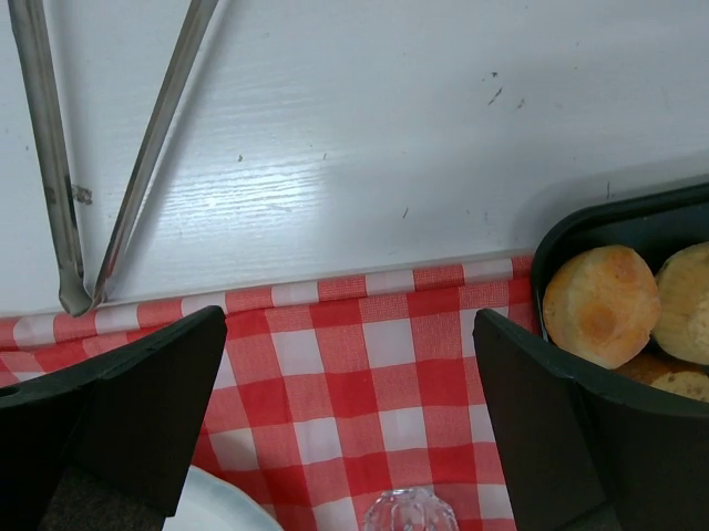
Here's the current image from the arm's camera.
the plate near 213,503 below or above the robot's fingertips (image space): below
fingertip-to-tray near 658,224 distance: 20 cm
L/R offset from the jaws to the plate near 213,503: left 9 cm
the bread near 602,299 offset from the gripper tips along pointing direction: 4 cm
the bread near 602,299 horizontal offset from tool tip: right 12 cm
